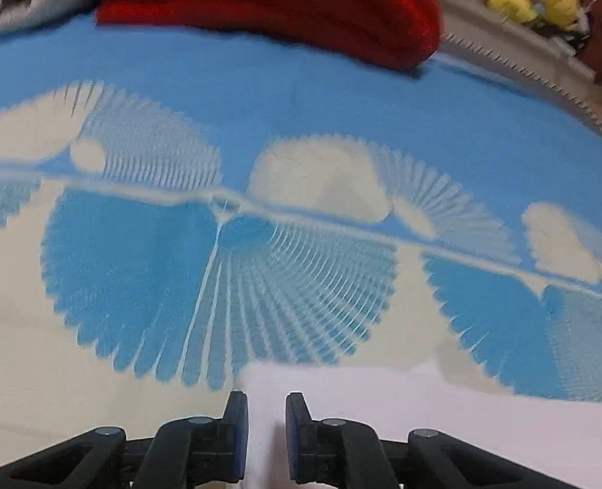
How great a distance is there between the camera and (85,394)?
201 millimetres

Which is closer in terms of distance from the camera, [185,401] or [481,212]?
[185,401]

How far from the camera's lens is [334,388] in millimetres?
221

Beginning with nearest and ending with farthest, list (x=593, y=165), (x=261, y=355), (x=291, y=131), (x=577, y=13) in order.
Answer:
1. (x=261, y=355)
2. (x=291, y=131)
3. (x=593, y=165)
4. (x=577, y=13)

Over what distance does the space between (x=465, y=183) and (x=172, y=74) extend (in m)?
0.386

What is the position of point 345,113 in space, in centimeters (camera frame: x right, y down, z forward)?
(5.8, -17.0, 52.5)

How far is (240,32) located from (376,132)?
33.9 centimetres

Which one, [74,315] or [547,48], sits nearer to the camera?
[74,315]

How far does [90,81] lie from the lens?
17.36 inches

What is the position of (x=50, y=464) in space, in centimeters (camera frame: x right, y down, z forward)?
(-5.3, 4.5, 6.9)

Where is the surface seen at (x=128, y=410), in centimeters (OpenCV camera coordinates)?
(-9.3, 8.9, 20.2)

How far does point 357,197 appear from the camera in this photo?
39.7cm

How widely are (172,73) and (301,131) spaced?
0.192 m

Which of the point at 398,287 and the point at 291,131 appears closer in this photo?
the point at 398,287

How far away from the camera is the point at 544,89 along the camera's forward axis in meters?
1.078

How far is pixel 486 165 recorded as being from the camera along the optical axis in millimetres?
544

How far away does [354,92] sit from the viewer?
58.8cm

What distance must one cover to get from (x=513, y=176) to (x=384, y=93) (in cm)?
23.0

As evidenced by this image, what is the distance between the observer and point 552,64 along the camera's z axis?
1.159 meters

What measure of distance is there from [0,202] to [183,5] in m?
0.481

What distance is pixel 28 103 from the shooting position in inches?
15.18

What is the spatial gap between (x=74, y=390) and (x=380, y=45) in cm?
69.7

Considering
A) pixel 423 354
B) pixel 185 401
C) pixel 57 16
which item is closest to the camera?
pixel 185 401
